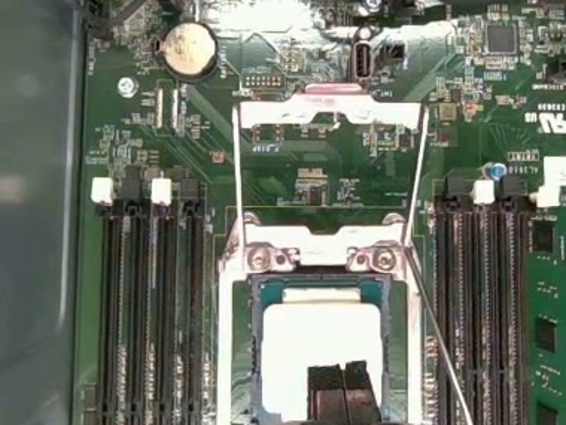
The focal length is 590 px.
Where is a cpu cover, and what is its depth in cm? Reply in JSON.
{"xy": [332, 102], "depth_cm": 22.5}
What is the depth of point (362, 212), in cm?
22.6
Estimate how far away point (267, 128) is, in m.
0.23
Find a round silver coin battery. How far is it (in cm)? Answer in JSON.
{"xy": [188, 49], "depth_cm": 22.3}
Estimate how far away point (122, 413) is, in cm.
21.3
